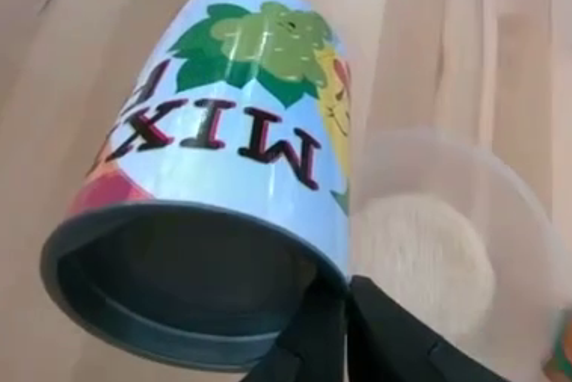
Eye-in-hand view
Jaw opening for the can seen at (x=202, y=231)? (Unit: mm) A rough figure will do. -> 61
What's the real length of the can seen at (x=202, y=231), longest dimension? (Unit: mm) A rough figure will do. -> 108
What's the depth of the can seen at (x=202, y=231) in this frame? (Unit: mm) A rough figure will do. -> 120
